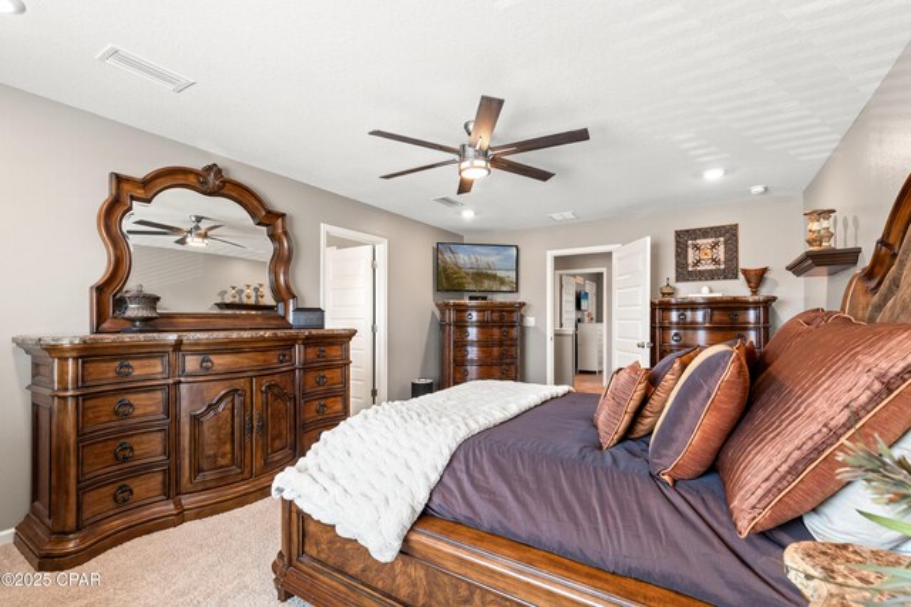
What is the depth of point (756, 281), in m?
4.148
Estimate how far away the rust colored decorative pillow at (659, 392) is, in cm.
156.7
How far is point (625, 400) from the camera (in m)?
1.570
